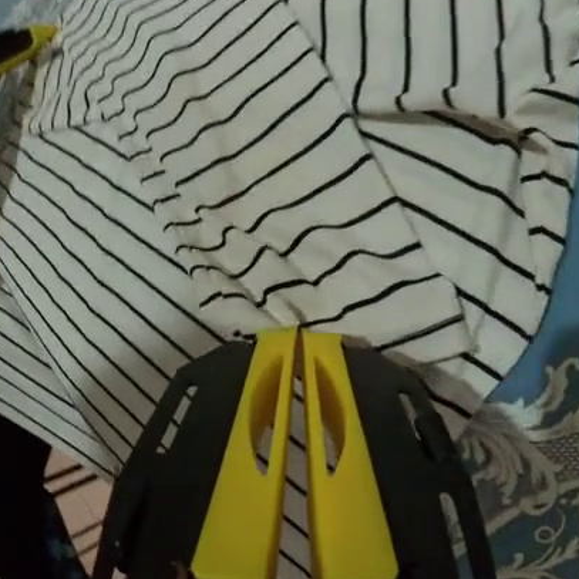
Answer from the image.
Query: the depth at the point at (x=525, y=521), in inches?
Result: 9.5
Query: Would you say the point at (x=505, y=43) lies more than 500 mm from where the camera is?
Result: no
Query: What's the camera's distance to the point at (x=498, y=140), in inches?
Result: 10.1
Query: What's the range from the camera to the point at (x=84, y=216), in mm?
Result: 463
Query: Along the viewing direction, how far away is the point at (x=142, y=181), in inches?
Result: 16.4
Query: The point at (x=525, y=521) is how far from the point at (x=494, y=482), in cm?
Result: 4.3
